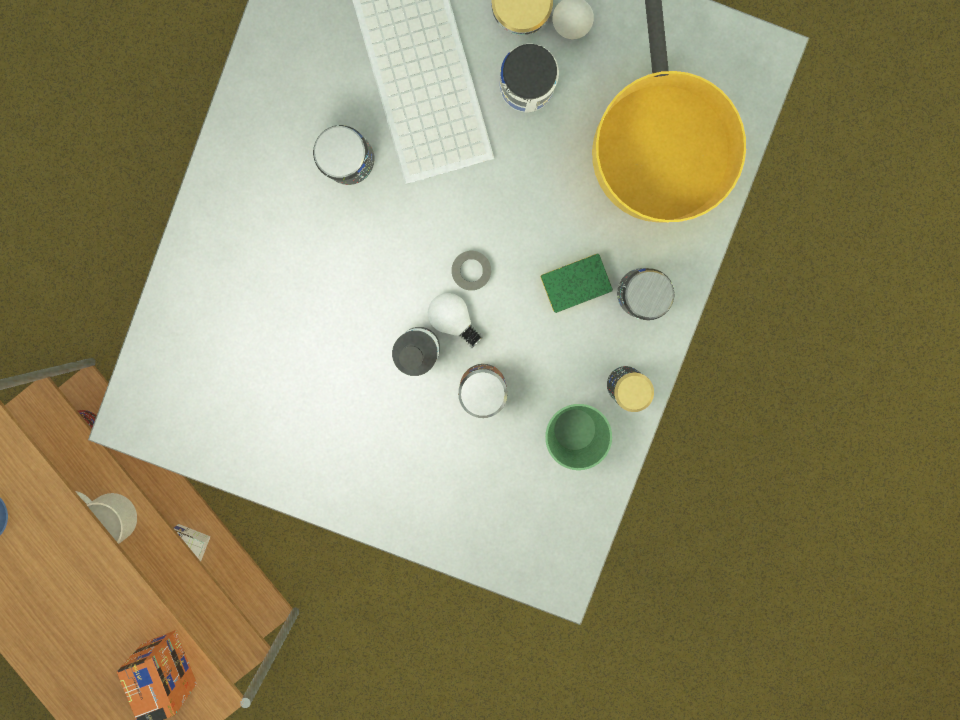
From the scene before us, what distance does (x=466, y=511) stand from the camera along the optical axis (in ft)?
6.918

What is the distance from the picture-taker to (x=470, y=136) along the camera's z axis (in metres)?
2.057

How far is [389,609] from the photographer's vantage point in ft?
9.929

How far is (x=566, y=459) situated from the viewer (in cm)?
204.0

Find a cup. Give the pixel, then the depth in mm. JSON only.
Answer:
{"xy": [578, 437], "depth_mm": 2097}

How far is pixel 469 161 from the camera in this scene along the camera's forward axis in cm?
206.2

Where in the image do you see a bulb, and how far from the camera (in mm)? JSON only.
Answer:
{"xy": [452, 317], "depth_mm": 2036}

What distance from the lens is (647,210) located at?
2.076 metres

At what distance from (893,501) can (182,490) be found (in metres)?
1.449

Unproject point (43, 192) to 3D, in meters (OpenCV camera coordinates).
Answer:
(-0.881, -0.338, 2.974)

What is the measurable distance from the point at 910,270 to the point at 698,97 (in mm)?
1088

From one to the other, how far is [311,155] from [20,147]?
1.135 meters

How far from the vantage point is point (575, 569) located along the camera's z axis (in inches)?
83.20

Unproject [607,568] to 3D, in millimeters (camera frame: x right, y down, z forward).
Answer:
(261, 427, 3019)

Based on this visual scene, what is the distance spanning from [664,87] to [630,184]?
0.143 meters

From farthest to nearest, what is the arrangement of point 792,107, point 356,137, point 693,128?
point 792,107
point 693,128
point 356,137

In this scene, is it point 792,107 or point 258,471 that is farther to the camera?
point 792,107

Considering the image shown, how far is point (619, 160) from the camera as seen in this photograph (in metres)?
2.071

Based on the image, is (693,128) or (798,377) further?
(798,377)
